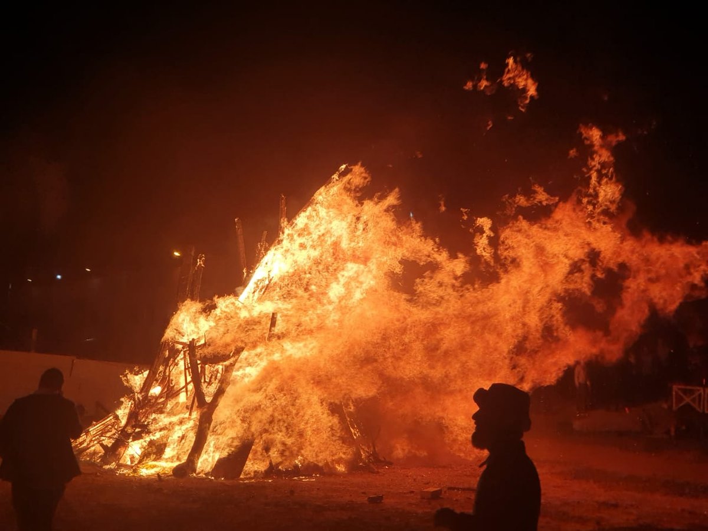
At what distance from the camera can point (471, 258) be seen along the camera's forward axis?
13.3 meters

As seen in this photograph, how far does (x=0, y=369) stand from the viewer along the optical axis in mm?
19109

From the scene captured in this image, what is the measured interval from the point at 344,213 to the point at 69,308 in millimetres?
25430

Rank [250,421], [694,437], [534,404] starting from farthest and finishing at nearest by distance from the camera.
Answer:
[534,404], [694,437], [250,421]

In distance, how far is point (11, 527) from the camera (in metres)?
7.25

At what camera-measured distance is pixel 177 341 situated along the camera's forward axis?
13.1 m

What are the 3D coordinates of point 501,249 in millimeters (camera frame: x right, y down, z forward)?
(3102, -328, 12984)

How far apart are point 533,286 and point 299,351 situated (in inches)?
200

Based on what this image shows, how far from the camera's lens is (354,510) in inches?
354

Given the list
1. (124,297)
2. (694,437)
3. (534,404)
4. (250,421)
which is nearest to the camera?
(250,421)

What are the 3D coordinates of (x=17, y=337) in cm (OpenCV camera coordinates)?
(-1566, 337, 2884)

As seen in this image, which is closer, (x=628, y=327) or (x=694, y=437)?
(x=628, y=327)

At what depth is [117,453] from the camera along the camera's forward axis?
12.9 m

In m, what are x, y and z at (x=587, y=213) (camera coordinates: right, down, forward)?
(4.67, -1.03, 12.39)

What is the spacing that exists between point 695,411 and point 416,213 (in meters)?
13.3

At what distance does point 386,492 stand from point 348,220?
18.6 ft

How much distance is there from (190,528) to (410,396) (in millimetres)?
7905

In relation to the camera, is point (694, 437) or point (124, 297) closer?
point (694, 437)

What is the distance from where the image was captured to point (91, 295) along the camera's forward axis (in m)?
33.6

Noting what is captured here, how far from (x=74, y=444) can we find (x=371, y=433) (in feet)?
22.0

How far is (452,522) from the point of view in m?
3.12

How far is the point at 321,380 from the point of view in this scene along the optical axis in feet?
42.9
